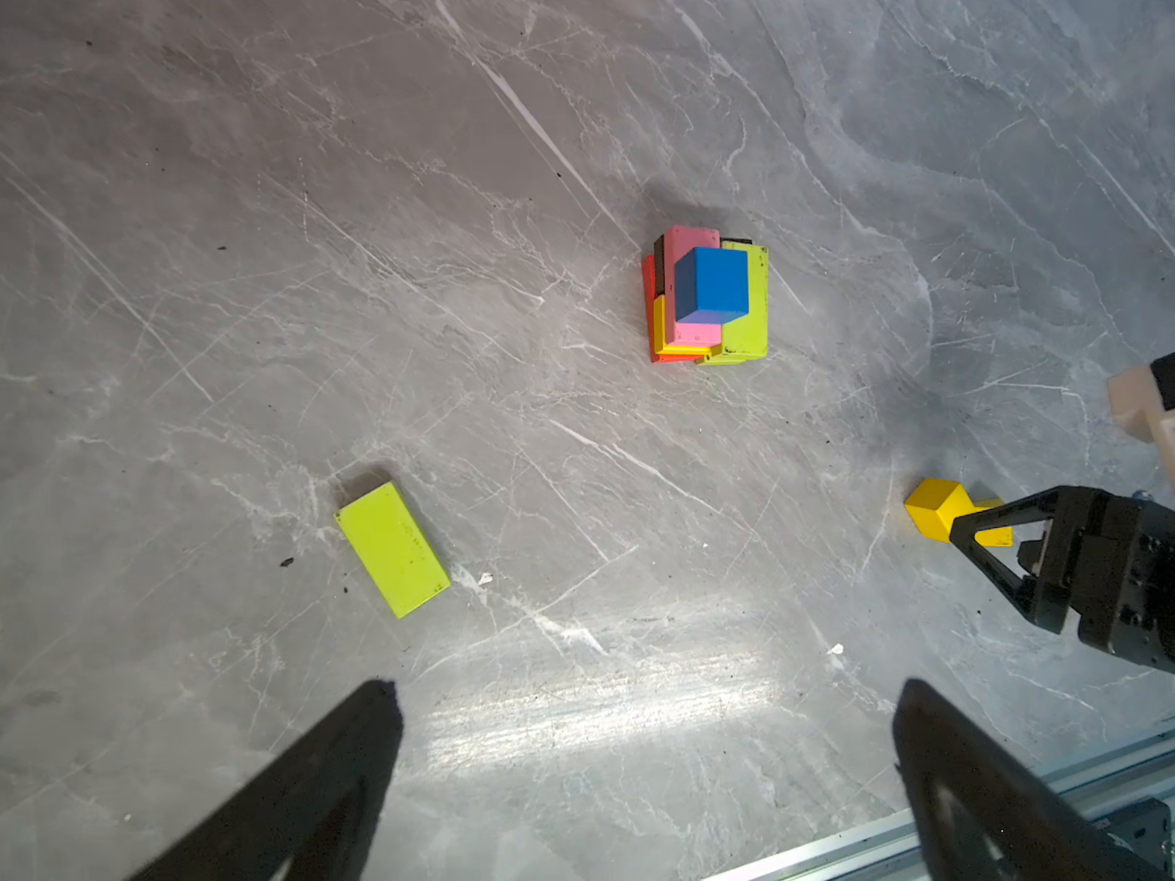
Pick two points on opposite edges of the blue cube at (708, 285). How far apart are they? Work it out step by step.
Actual size ≈ 3.6 cm
Edges: (675, 285), (747, 285)
Size in the image = 747 - 675 = 72 px
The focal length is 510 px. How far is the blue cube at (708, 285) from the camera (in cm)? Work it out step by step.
Distance = focal length × actual size / size in the image = 510 × 3.6 / 72 = 25.5 cm
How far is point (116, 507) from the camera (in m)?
0.236
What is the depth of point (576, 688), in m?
0.303
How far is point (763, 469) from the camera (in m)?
0.344
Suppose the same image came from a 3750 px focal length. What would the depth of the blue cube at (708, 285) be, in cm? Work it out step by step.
Distance = focal length × actual size / size in the image = 3750 × 3.6 / 72 = 187.5 cm
